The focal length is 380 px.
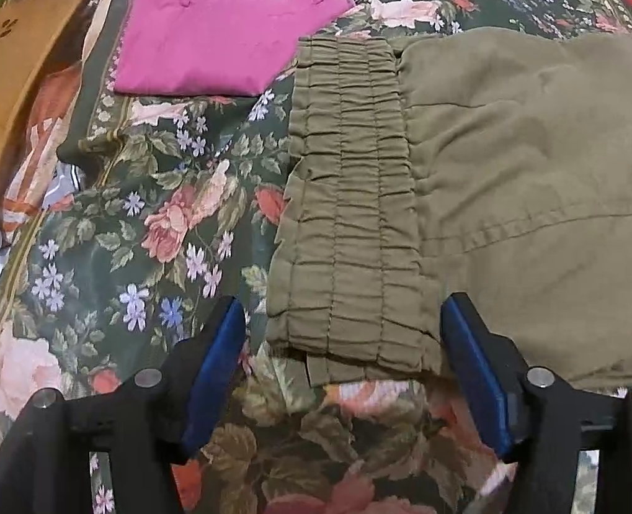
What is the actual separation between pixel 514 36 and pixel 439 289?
20.8cm

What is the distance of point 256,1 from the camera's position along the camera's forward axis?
13.99 inches

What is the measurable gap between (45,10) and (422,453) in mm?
710

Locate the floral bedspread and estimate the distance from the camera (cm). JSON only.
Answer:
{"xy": [140, 241], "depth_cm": 23.3}

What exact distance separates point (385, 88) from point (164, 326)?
0.16m

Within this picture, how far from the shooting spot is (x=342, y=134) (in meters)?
0.15

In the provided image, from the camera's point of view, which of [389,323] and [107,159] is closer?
[389,323]

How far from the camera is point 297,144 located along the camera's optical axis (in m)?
0.15

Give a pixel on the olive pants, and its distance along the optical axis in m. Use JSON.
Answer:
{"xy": [557, 190], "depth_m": 0.130}

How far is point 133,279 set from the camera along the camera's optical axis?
219mm

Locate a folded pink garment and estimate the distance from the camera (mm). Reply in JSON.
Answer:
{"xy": [216, 45], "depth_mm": 312}

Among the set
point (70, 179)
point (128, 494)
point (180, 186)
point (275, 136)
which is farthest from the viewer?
point (70, 179)

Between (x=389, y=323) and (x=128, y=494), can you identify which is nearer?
(x=128, y=494)

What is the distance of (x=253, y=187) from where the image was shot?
0.578 ft

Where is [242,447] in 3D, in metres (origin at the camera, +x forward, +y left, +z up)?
(0.123, 0.027, -0.068)

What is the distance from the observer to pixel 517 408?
0.07 meters

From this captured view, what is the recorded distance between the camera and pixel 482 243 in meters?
0.13

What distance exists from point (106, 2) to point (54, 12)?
14.9 cm

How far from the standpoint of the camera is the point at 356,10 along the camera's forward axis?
9.92 inches

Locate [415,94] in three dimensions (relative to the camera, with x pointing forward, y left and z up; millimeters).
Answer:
(162, -46, 75)
